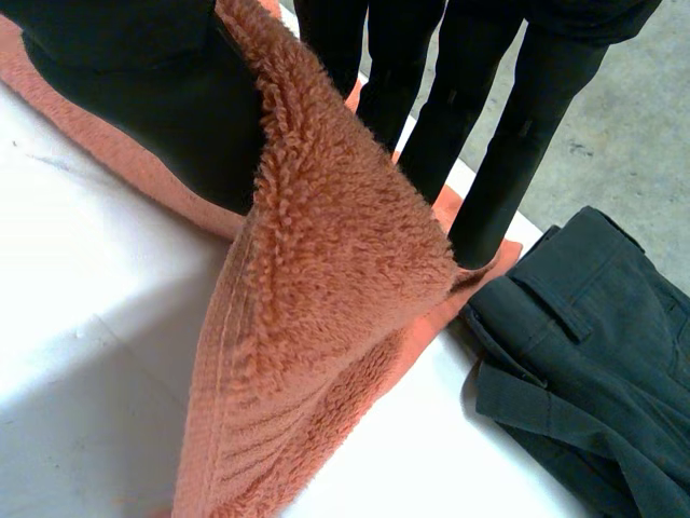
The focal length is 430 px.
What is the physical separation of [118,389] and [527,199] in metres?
0.57

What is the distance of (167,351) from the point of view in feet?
0.48

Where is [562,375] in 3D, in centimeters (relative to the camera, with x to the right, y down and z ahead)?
(10.5, 5.7, 20.0)

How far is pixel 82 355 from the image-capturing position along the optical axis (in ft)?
0.43

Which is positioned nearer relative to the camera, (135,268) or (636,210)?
(135,268)

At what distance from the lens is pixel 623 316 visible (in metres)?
0.25

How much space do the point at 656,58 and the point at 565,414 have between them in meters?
0.48

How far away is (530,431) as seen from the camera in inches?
7.55

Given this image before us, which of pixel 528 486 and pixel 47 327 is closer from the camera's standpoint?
pixel 47 327

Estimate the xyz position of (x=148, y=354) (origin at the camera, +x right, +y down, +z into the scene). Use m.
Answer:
(-0.065, 0.033, 0.142)

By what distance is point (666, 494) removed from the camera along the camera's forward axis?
6.83 inches

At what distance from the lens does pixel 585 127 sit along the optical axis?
0.52m

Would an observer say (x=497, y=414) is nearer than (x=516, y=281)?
Yes

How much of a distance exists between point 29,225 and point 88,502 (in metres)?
0.10

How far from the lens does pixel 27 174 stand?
0.539ft

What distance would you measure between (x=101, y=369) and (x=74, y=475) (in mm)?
31

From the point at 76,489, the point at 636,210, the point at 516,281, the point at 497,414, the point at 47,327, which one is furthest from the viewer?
the point at 636,210

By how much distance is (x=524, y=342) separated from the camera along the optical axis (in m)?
0.21

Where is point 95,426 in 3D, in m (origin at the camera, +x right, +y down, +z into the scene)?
(-0.070, 0.048, 0.119)

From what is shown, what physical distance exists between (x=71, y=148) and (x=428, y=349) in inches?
7.86

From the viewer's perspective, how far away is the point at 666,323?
0.27m

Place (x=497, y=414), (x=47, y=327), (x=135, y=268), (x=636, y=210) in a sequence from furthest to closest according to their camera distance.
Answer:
(x=636, y=210)
(x=497, y=414)
(x=135, y=268)
(x=47, y=327)

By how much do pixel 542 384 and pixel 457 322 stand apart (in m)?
0.07
